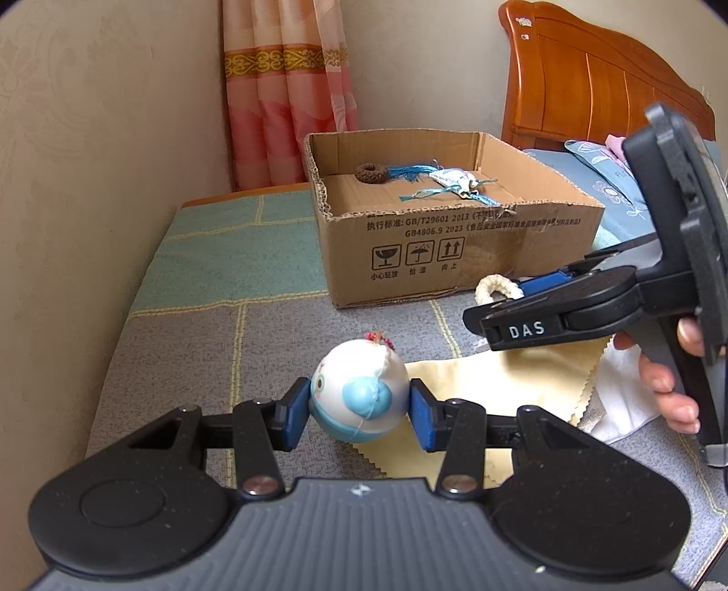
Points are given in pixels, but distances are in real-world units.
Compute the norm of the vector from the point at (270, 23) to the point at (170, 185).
487 millimetres
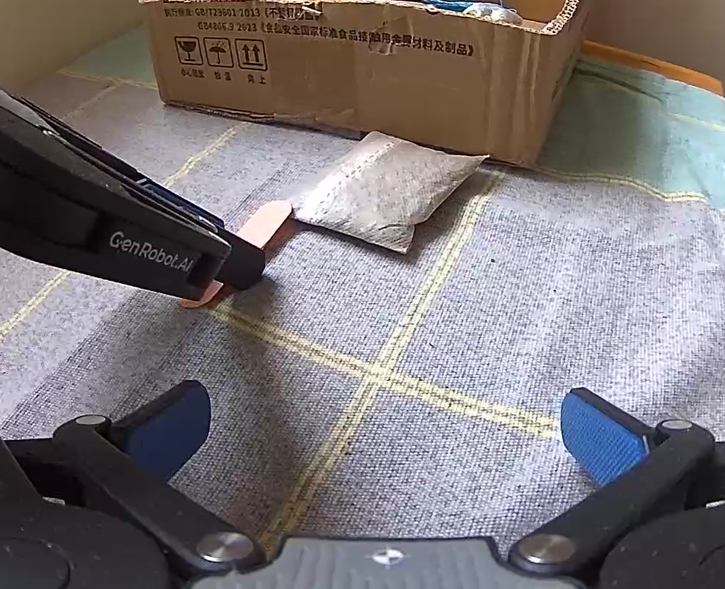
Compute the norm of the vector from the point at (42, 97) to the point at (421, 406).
404 millimetres
